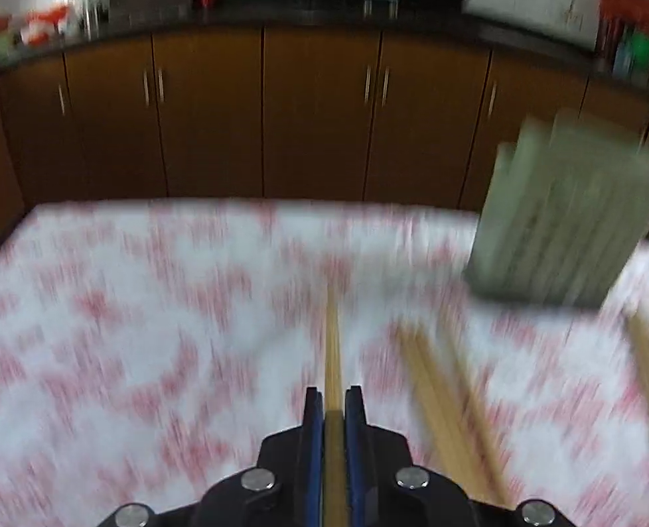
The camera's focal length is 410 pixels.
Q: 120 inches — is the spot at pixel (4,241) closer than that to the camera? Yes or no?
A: yes
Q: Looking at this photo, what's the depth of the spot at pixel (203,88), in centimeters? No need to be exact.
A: roughly 117 centimeters
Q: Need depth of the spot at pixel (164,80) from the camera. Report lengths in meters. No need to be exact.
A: roughly 1.15 meters
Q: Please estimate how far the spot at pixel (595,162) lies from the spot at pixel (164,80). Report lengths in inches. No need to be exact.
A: roughly 50 inches
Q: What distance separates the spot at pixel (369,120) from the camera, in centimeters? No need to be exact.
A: roughly 125 centimeters
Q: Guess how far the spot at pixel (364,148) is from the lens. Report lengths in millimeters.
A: roughly 1310 millimeters
